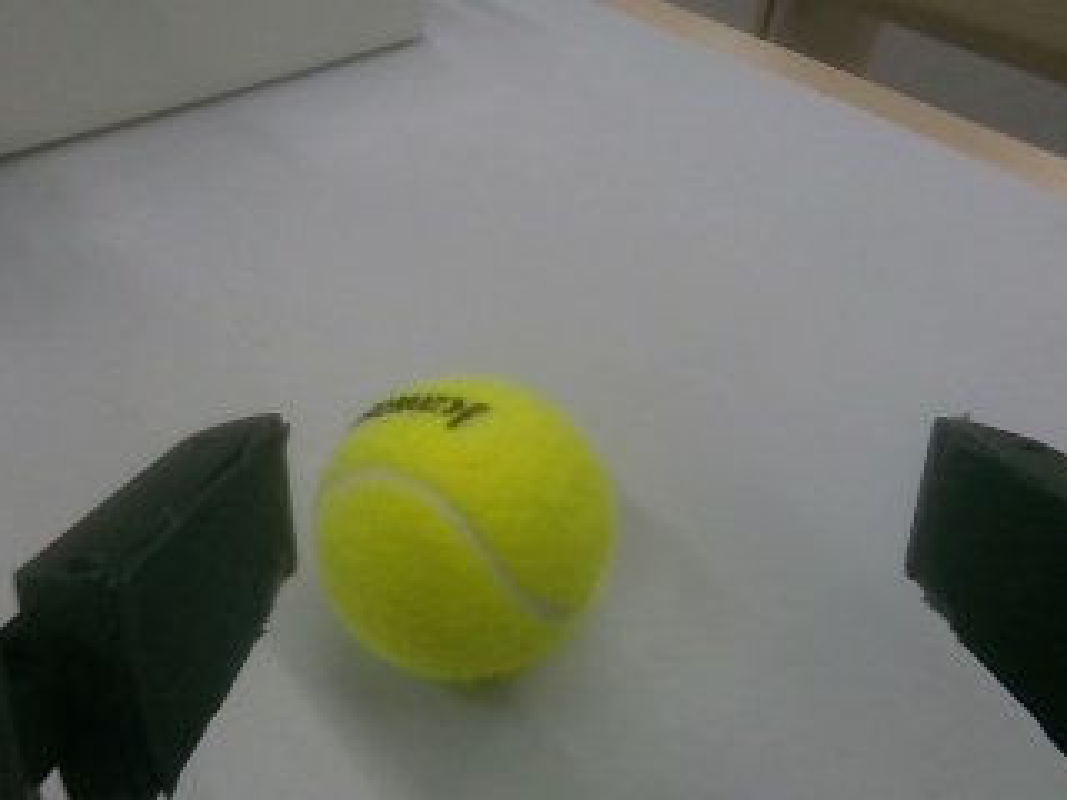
What's the grasp width for the tennis ball located at column 461, row 508? Use centimetres. Tell me briefly.
=> About 6.1 cm, judging by the image.
What's the distance from my viewpoint to the tennis ball located at column 461, row 508? Use centimetres. Tell me briefly.
=> It's 13.7 cm away.
